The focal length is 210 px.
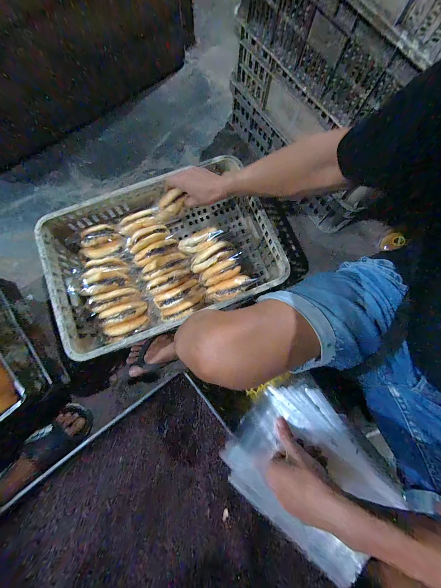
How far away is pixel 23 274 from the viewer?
2.596ft

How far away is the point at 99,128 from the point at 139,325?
24.14 inches

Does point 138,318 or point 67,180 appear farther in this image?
point 67,180

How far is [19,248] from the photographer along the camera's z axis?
2.506ft

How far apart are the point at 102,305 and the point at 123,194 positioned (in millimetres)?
324

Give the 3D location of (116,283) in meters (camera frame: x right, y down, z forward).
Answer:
(-0.301, -0.031, 0.614)

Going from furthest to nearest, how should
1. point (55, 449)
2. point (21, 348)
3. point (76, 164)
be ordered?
point (76, 164) > point (55, 449) > point (21, 348)

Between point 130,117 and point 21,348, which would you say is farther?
point 130,117

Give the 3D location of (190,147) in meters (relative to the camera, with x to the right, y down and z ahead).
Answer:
(-0.104, -0.503, 0.730)

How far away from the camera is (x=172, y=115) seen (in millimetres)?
638

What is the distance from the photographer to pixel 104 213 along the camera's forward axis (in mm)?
641

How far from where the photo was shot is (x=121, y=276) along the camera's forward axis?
625 millimetres

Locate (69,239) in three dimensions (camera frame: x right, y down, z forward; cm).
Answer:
(-44.6, -16.0, 62.7)

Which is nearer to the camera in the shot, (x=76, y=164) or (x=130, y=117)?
(x=130, y=117)

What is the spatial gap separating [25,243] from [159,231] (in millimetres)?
530

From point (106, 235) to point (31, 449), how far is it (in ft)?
1.946

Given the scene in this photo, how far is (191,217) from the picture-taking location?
0.726 m

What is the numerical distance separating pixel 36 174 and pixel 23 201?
10.5cm

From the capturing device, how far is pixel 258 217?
59.6 cm

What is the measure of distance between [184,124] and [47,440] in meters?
0.976

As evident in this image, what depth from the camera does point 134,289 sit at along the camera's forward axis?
2.102 ft

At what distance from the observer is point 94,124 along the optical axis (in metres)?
0.634

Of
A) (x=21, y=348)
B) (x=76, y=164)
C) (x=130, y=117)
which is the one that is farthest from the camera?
(x=76, y=164)
